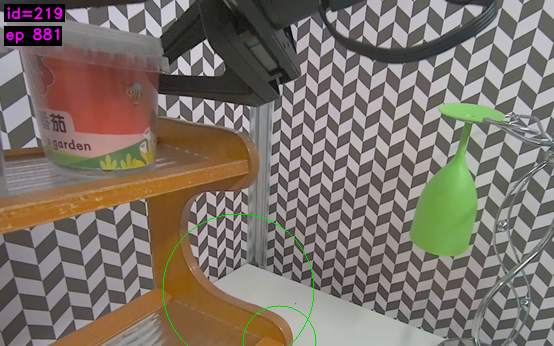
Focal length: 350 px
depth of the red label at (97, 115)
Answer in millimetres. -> 189 mm
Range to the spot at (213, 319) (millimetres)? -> 293 mm
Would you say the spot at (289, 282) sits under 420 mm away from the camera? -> no
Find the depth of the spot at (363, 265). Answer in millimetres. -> 647 mm
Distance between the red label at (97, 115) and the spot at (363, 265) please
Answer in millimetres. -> 561 mm
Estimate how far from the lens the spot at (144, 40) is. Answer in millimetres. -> 206 mm
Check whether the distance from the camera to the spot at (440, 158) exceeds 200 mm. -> yes
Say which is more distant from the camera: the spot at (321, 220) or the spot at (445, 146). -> the spot at (321, 220)
